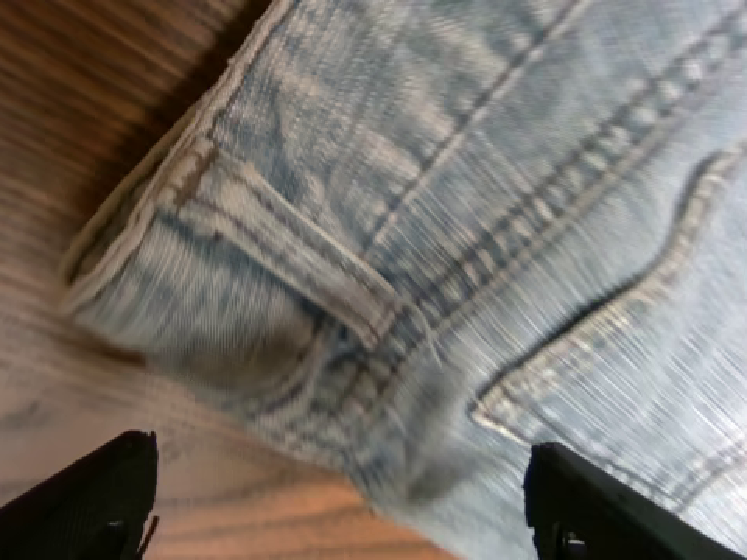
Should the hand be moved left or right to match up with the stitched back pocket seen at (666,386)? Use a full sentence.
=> Relative to my fingers, the stitched back pocket seen at (666,386) is on my right.
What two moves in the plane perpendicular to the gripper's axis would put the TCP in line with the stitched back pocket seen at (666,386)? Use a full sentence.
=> The in-plane displacement from the gripper axis to the stitched back pocket seen at (666,386) amounts to 4.3 in right and 1.3 in down.
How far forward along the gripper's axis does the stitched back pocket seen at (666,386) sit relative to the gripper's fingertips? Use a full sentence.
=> The stitched back pocket seen at (666,386) lies ahead of the gripper tips, along the gripper axis, by 2.6 in.
